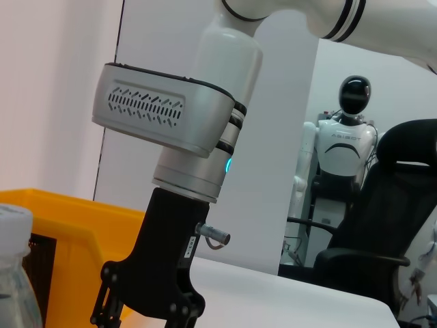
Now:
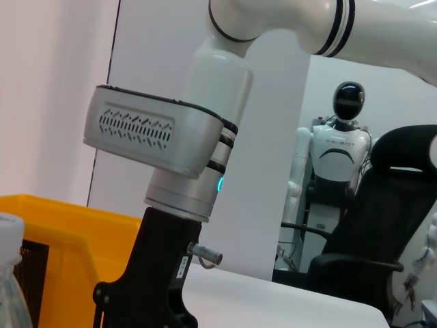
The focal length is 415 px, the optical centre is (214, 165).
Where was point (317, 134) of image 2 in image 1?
[323, 128]
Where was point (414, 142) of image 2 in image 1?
[420, 136]
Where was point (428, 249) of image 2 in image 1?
[434, 243]
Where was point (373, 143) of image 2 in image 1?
[379, 137]
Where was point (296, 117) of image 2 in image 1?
[302, 111]
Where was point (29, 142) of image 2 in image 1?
[35, 137]
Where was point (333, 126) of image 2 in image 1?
[339, 121]
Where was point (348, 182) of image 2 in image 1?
[354, 177]
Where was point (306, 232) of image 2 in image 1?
[312, 227]
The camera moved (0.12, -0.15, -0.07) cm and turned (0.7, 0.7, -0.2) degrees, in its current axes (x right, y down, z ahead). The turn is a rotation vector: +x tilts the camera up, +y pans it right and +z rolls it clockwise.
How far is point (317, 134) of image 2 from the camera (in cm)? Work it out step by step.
Match in image 1: (323, 128)
Lens distortion: small
Without the rotation = (323, 128) rotated by (-0.7, -0.7, 0.2) degrees = (318, 134)
Disparity in x = 318 - 317 = 1 px, too small to triangulate
Depth by eye: about 226.0 cm
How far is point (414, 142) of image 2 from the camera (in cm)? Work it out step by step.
Match in image 1: (420, 136)
Lens distortion: small
Without the rotation = (420, 136) rotated by (-0.7, -0.7, 0.2) degrees = (414, 142)
Disparity in x = 414 - 414 = 0 px, too small to triangulate
Depth by eye: about 169.3 cm
